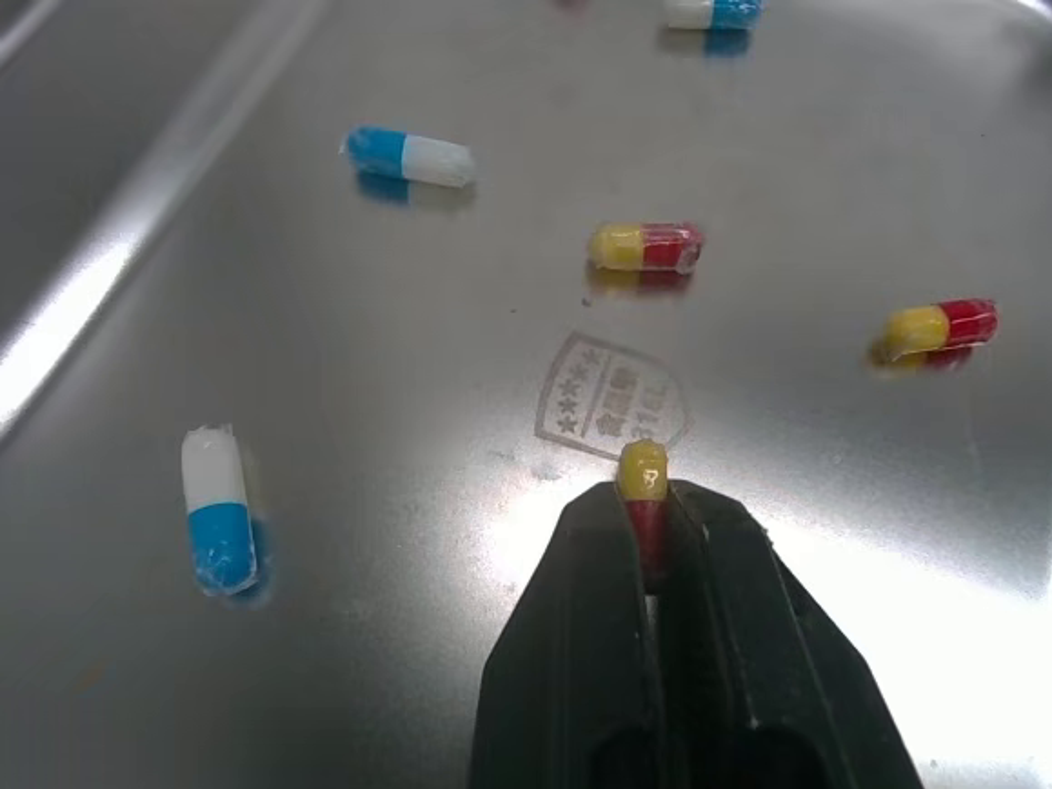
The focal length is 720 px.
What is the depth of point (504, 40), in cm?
14.9
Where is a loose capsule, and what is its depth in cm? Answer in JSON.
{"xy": [406, 157], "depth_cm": 12.7}
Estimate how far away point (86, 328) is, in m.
0.115
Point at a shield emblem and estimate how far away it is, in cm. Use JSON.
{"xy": [615, 391], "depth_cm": 11.6}
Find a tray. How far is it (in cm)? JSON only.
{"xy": [907, 109], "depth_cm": 14.7}
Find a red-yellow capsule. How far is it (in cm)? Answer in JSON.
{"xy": [636, 473], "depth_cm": 10.4}
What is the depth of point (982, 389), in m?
0.119
